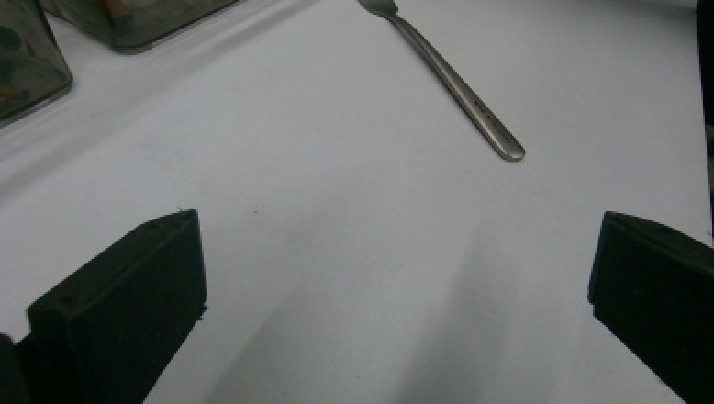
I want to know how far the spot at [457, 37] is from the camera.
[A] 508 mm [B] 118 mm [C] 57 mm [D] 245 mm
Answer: [D]
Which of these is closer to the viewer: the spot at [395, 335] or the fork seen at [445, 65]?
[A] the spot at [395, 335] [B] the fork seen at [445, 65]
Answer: [A]
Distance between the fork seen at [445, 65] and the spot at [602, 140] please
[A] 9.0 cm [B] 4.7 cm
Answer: [A]
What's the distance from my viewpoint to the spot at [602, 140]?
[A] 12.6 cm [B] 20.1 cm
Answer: [B]
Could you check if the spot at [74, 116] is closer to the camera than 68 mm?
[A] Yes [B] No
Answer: [B]
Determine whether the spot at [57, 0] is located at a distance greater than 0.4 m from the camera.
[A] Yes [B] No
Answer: [B]
